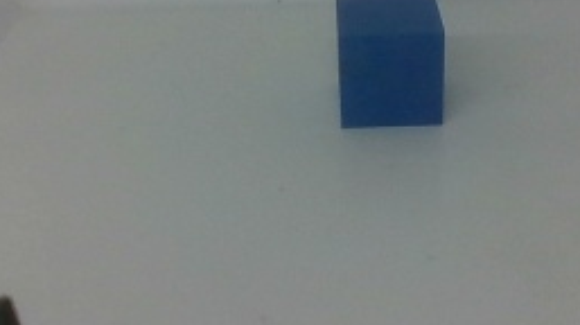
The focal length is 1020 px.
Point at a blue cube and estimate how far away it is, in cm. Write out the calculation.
Location: (391, 28)
Edges: (338, 62), (442, 58)
Size in the image = √((442 − 338)² + (62 − 58)²) = 104 px
Actual size ≈ 4.9 cm
Distance from the camera = focal length × actual size ÷ size in the image = 1020 × 4.9 ÷ 104 = 48.1 cm
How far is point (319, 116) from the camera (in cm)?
52.2
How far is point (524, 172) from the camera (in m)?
0.465
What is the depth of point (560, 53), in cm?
57.2
